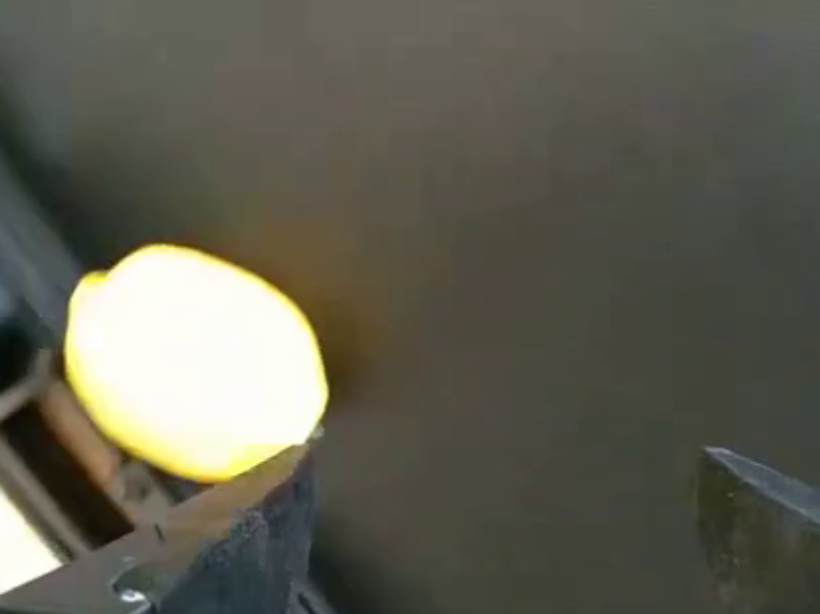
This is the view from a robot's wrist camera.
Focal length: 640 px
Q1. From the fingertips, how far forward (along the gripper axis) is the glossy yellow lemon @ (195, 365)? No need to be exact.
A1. 3 in.

